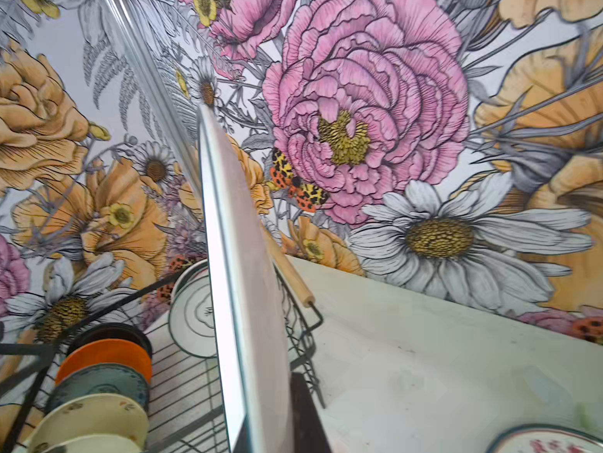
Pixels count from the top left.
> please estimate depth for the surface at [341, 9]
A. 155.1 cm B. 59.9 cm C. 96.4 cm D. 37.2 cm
D
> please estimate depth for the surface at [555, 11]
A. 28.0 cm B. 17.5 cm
A
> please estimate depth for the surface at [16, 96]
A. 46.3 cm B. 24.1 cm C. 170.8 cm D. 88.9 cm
A
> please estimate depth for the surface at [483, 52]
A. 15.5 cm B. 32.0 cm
B
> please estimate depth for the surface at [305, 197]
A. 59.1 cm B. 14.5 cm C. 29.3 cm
A
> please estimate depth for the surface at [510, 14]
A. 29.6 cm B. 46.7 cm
A
